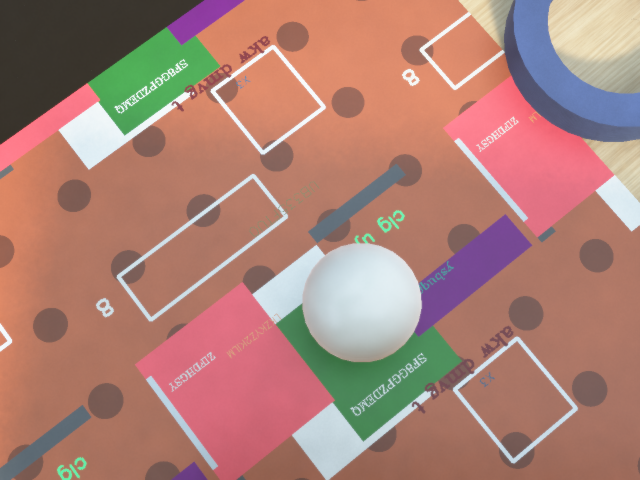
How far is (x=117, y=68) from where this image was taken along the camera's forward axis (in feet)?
1.56

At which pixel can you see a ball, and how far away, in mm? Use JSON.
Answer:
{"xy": [361, 302], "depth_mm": 392}

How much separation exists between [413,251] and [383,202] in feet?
0.10

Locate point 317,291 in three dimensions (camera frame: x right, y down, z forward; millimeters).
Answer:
(-1, 24, 402)

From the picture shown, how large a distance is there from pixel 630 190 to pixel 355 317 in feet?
0.57

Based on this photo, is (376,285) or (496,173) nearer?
(376,285)

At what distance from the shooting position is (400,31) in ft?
1.58

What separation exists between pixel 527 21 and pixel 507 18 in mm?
24

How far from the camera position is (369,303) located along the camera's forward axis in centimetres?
39.2

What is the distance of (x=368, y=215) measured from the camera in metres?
0.46

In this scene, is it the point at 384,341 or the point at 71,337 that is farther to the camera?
the point at 71,337

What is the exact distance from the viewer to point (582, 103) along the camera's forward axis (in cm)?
44.7

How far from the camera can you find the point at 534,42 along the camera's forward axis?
0.45 metres

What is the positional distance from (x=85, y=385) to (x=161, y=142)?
0.432ft

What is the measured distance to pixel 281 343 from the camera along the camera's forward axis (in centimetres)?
44.5

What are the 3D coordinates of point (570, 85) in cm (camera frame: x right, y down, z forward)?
(12.8, -7.9, 44.9)

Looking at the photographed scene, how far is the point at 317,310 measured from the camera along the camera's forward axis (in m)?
0.40
